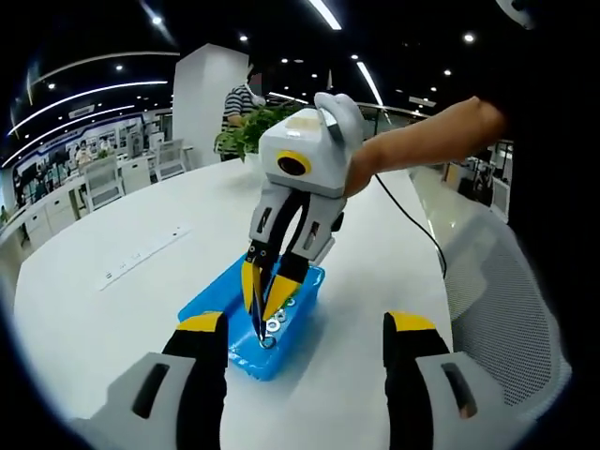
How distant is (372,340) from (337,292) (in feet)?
0.326

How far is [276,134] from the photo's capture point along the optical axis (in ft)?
0.430

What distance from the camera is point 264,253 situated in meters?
0.177

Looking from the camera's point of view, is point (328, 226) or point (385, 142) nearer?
point (328, 226)

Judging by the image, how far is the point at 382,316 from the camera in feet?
0.838

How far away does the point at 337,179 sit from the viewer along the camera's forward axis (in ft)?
0.491

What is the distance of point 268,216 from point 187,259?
0.258 metres

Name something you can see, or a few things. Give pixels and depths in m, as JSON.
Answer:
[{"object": "tweezers", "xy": [262, 319], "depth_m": 0.166}, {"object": "container", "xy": [219, 306], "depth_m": 0.236}]

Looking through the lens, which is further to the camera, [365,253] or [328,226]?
[365,253]

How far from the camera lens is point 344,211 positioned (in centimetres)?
58.7

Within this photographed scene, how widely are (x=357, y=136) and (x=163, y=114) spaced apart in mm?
5558

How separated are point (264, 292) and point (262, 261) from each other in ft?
0.106

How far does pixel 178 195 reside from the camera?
643mm

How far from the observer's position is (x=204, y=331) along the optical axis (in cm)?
7.6

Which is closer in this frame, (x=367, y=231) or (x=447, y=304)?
(x=447, y=304)

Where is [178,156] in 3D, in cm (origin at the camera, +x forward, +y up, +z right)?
(230.3, 101.1, -180.8)

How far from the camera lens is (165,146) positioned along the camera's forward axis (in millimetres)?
2047

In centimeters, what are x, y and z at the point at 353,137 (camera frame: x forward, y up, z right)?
(13.4, 6.6, 3.7)
